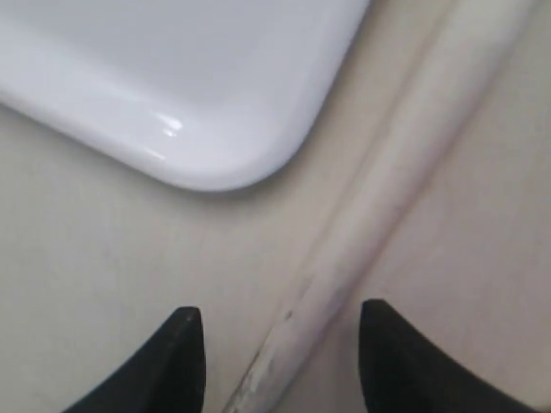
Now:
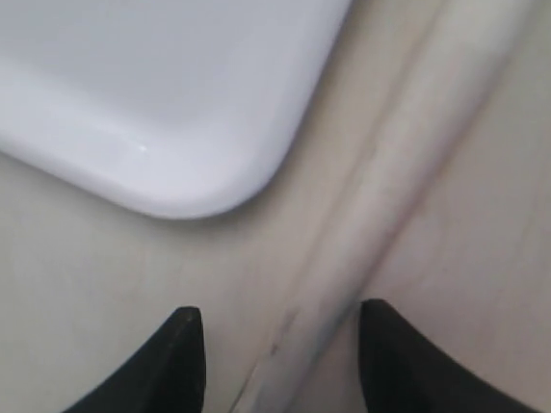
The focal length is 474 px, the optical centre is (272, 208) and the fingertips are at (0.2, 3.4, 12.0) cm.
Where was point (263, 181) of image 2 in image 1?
[284, 158]
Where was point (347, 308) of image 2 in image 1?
[358, 277]
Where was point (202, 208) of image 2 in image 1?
[226, 182]
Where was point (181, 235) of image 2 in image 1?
[205, 206]
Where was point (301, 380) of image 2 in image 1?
[312, 346]
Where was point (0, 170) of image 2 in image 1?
[41, 142]
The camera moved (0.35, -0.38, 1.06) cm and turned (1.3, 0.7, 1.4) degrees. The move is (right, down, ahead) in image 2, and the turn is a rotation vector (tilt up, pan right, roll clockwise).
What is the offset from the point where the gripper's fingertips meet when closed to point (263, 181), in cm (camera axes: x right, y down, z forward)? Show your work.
In image 1: (284, 158)
Lens distortion: small
Without the rotation = (284, 158) rotated by (-1.3, -0.7, -1.4) degrees = (277, 169)
Parallax in x = 277 - 263 = 14 px
Pixels from centre = 277 - 272 = 5 px
Depth = (focal length * move right - pixels from centre * move ahead) / parallax = (474 * 0.35 - 5 * 1.06) / 14 = (165.9 - 5.3) / 14 = 160.6 / 14 = 11.5 cm
Right of the camera = (x - centre x) * depth / focal length = (263 - 272) * 11.5 / 474 = -0.2 cm
Down from the camera = (y - centre y) * depth / focal length = (181 - 208) * 11.5 / 474 = -0.7 cm
Offset = (right, down, depth) - fingertips = (-0.2, -0.7, 11.5) - (0.2, 3.4, 12.0) = (-0.4, -4.1, -0.5) cm
Is that point where the fingertips would close? no
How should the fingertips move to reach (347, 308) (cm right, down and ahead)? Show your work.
In image 1: (358, 277)
Lens distortion: small
Without the rotation = (358, 277) rotated by (-1.3, -0.7, -1.4) degrees = (354, 286)
Parallax in y = 286 - 308 = -22 px
Pixels from centre = 286 - 208 = 78 px
Depth = (focal length * move down - pixels from centre * move ahead) / parallax = (474 * (-0.38) - 78 * 1.06) / (-22) = (-180.12 - 82.68) / (-22) = -262.8 / (-22) = 11.9 cm
Right of the camera = (x - centre x) * depth / focal length = (347 - 272) * 11.9 / 474 = 1.9 cm
Down from the camera = (y - centre y) * depth / focal length = (308 - 208) * 11.9 / 474 = 2.5 cm
Offset = (right, down, depth) - fingertips = (1.9, 2.5, 11.9) - (0.2, 3.4, 12.0) = (1.7, -0.9, -0.1) cm
Is that point where the fingertips would close? yes
